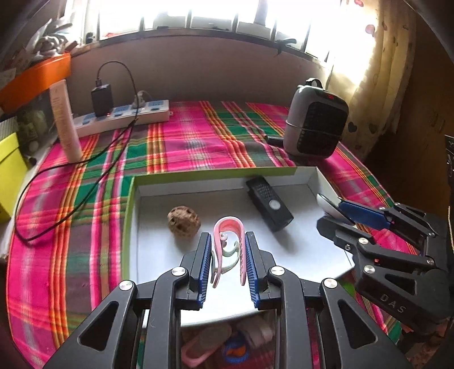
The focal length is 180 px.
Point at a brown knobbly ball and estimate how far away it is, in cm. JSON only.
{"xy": [184, 224], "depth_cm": 15.4}
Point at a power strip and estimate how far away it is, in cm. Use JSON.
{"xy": [122, 116], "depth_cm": 28.8}
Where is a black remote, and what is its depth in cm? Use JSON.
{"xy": [269, 203], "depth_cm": 18.6}
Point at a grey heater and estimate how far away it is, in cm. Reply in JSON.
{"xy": [315, 125], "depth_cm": 24.7}
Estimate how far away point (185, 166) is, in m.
0.241
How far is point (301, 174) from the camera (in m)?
0.234
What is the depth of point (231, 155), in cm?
27.4
